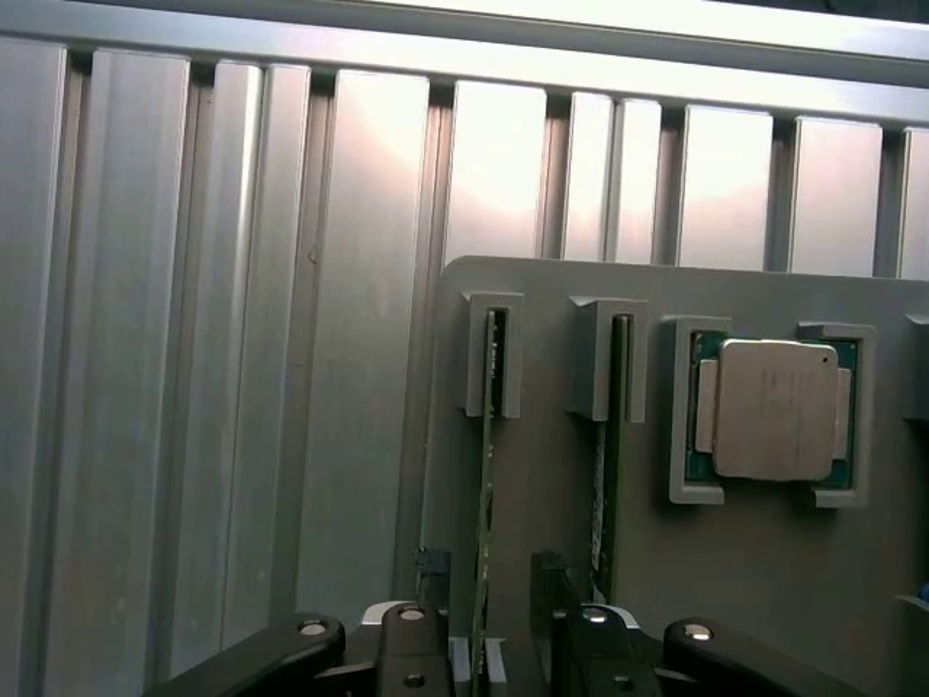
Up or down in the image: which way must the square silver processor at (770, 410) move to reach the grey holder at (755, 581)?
down
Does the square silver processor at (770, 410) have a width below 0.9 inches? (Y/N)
N.
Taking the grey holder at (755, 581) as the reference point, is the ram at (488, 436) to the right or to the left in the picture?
left
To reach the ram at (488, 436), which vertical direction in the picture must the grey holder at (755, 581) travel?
up
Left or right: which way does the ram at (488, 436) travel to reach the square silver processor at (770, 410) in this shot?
right
